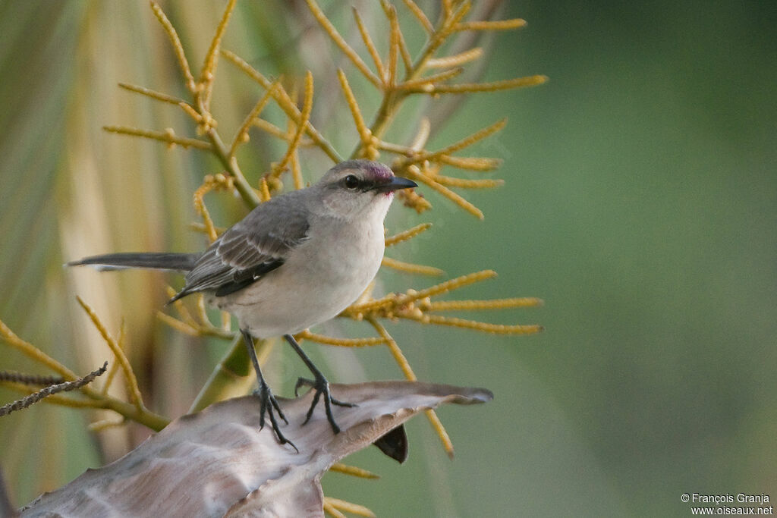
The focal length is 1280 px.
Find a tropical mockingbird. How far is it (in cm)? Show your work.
Location: (289, 265)
Edge pixels: (168, 302), (415, 183)
Size in pixels = √((415 − 168)² + (302 − 183)²) = 274 px
True size ≈ 14.5 cm
Distance = focal length × true size / size in pixels = 1280 × 14.5 / 274 = 67.7 cm
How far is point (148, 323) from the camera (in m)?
0.672
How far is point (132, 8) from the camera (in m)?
0.678
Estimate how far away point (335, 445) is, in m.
0.561
